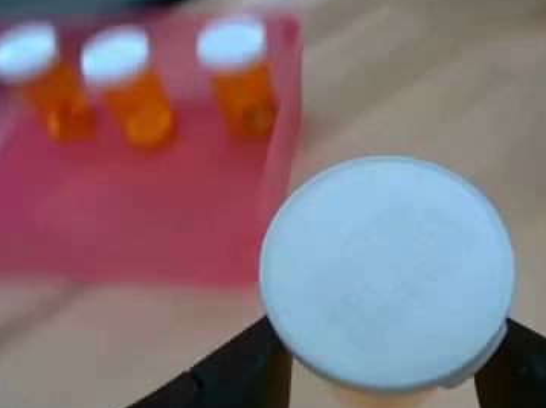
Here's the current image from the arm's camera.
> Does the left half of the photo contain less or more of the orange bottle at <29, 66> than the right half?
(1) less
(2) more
2
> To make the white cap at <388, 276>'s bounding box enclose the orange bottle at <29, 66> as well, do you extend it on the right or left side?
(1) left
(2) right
1
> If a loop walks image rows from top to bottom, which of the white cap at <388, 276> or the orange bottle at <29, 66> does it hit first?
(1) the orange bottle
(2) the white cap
1
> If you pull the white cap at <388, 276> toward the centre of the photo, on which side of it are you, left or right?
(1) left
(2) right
1
